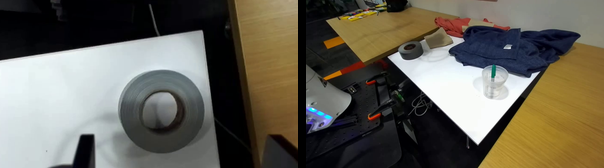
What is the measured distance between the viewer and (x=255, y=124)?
59.8 cm

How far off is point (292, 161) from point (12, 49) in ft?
4.489

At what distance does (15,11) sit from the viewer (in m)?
1.255

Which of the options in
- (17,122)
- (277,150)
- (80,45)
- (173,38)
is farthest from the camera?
(80,45)

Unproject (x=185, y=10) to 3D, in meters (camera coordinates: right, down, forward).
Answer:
(0.163, -0.337, 1.491)

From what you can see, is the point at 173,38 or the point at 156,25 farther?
the point at 156,25

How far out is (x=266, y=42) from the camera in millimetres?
590

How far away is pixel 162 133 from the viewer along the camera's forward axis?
0.570 metres

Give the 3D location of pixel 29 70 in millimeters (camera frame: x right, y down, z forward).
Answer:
(-211, -25, 535)

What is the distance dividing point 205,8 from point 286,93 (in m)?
0.980

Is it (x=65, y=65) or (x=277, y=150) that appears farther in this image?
(x=65, y=65)

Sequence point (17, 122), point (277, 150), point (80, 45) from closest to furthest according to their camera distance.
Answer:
1. point (277, 150)
2. point (17, 122)
3. point (80, 45)

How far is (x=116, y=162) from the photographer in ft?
1.890

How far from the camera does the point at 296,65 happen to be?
600 millimetres

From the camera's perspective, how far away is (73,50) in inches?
21.72

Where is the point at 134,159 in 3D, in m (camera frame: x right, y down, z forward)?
(-0.029, 0.145, 0.583)

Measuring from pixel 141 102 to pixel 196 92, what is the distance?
3.95 inches

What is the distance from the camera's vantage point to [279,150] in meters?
0.146

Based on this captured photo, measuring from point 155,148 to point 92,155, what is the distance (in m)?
0.439

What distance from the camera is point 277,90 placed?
23.50 inches

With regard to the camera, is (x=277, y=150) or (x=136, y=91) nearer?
(x=277, y=150)

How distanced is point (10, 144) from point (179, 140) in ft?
1.002

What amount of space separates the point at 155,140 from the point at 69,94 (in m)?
0.176
